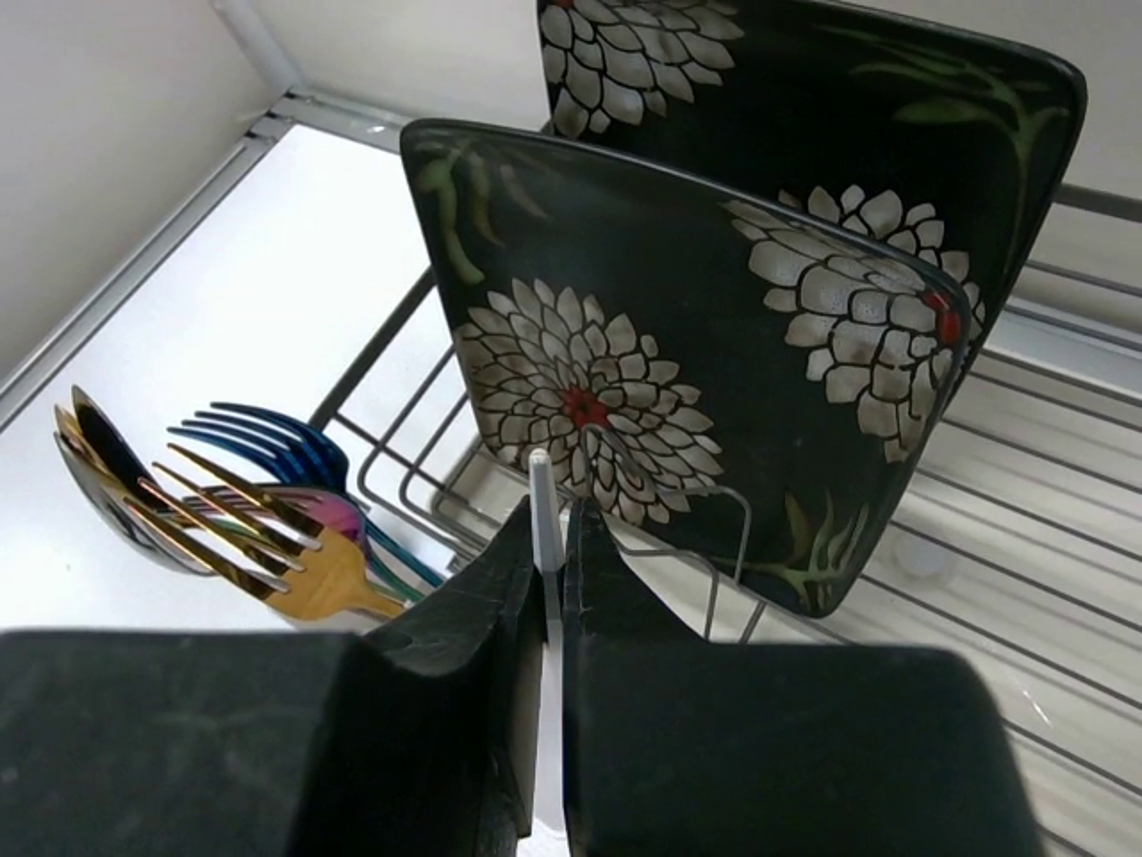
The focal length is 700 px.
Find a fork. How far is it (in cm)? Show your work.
Location: (311, 579)
Opposite edges: (244, 590), (292, 508)
Apparent size = sqrt((292 - 244)**2 + (590 - 508)**2) = 95 px
Physical size ~ 2.8 cm
Distance = focal length * physical size / apparent size = 700 * 2.8 / 95 = 20.6 cm
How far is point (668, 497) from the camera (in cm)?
32.8
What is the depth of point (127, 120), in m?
0.619
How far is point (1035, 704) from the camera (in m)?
0.300
